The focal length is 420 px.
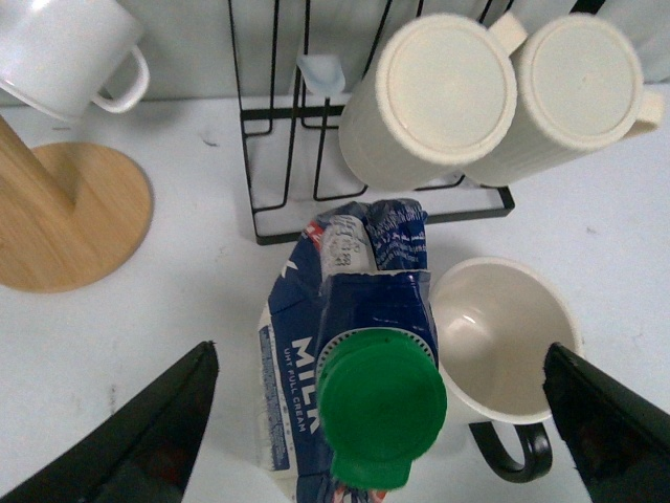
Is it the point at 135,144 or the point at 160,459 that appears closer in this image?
the point at 160,459

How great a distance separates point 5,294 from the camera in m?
0.288

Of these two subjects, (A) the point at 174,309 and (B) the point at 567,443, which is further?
(A) the point at 174,309

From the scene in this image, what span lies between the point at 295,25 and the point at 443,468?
0.318 m

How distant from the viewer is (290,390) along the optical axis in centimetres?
18.1

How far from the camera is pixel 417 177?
0.237 meters

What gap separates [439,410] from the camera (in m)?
0.094

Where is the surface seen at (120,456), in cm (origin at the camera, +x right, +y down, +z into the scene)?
(-3.3, 3.1, 6.4)

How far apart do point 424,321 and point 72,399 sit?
263 millimetres

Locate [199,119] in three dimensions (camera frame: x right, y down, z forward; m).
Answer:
(-0.120, -0.122, 0.368)

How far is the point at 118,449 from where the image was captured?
0.214ft

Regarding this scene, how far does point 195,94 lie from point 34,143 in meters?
0.136

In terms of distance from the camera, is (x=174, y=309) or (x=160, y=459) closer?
(x=160, y=459)

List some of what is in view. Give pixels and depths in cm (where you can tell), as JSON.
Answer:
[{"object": "round green screw cap", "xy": [377, 406], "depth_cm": 9.4}, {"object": "black wire rack", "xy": [273, 157]}]

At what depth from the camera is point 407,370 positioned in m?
0.094

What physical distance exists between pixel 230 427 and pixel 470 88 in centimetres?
24.6

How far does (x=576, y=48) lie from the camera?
0.218 meters

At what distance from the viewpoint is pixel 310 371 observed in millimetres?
178
